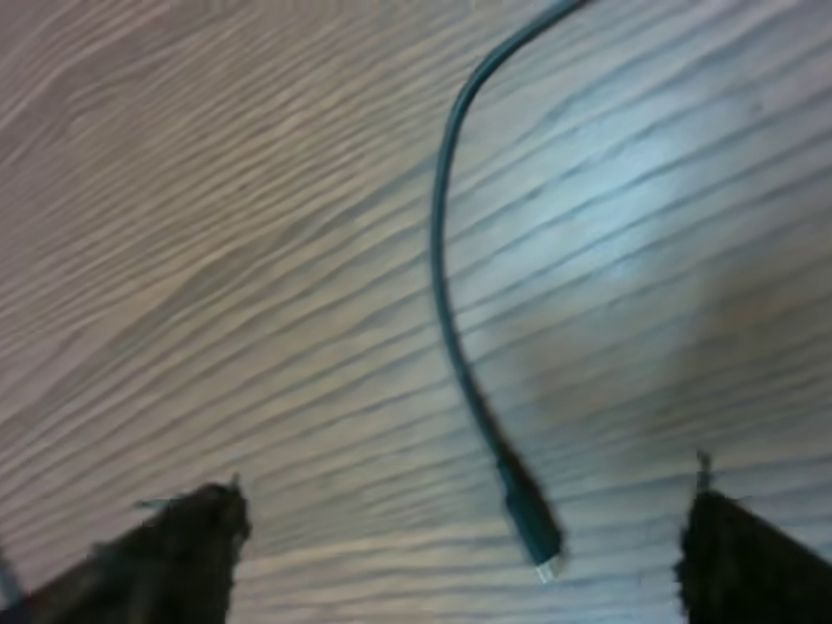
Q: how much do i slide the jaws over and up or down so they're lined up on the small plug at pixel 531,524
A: 2.0 centimetres right, 7.0 centimetres down.
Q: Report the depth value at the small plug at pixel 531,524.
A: 18.5 centimetres.
